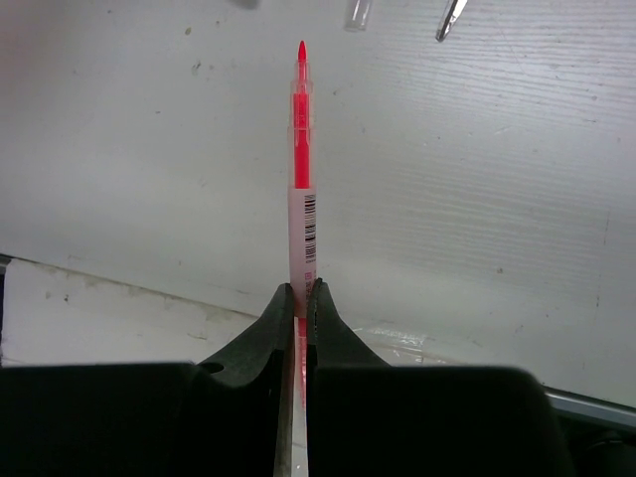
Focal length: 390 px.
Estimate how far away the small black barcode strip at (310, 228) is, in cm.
14.0
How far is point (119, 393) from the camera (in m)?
0.032
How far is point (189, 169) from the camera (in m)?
0.307
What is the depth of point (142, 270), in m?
0.326
